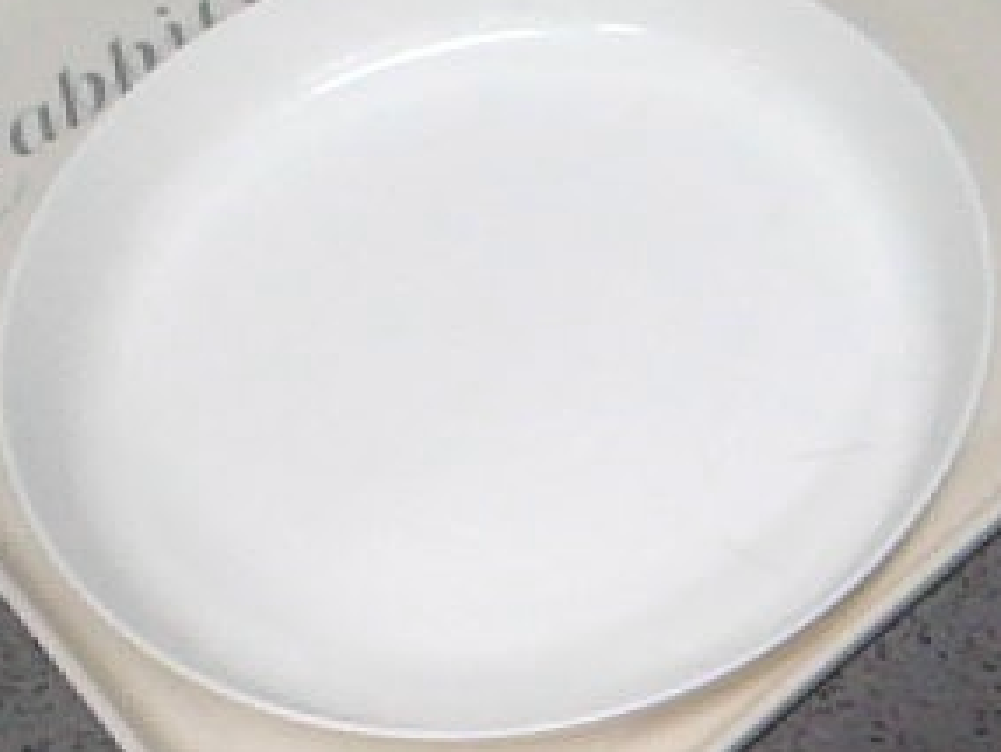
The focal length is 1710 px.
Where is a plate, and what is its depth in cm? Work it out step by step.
Position in the image: (495, 337)
Endpoints: (1, 335), (988, 335)
Size in pixels = 988 - 1 = 987 px
Real size ≈ 18.3 cm
Depth = focal length * real size / size in pixels = 1710 * 18.3 / 987 = 31.7 cm
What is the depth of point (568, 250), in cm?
34.4
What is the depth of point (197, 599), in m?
0.309
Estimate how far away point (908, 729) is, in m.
0.292
